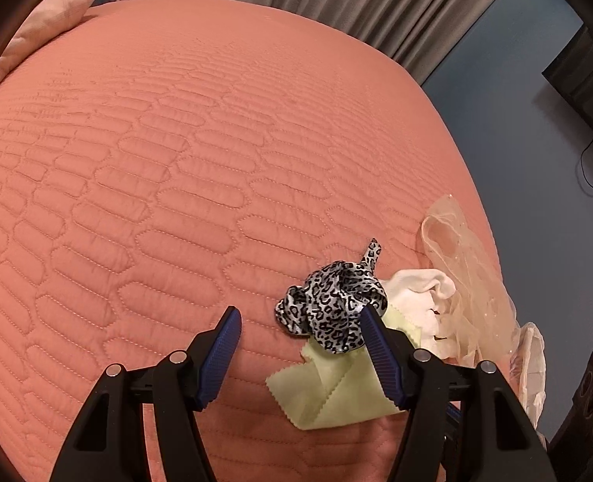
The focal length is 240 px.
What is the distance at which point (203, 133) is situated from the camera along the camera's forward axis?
7.24 inches

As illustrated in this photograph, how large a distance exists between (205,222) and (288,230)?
5.8 centimetres

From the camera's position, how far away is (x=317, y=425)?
0.109m

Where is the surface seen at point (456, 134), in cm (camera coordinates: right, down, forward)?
(87.2, -59.1, 100.0)

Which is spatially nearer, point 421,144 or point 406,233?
point 406,233

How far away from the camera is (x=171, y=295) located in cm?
12.3

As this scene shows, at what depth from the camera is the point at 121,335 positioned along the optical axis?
10.1cm

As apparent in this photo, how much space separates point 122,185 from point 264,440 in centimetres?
19.4

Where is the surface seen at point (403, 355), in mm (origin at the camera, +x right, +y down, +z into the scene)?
(39, 42, 74)

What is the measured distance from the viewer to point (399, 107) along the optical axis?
0.397 m

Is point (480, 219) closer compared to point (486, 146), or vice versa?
point (480, 219)

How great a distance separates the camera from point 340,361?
0.127m

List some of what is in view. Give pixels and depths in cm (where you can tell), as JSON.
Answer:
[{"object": "sock", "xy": [421, 296], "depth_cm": 16.2}, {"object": "scrunchie", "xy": [335, 304], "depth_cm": 12.8}, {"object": "bed", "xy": [179, 187], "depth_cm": 15.5}, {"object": "plastic bag", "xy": [530, 363]}]

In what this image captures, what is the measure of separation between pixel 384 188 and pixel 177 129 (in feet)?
0.692

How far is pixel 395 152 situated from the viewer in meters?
0.285

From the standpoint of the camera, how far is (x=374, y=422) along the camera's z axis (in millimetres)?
126

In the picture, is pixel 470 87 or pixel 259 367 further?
pixel 470 87

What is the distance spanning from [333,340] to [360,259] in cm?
7.5
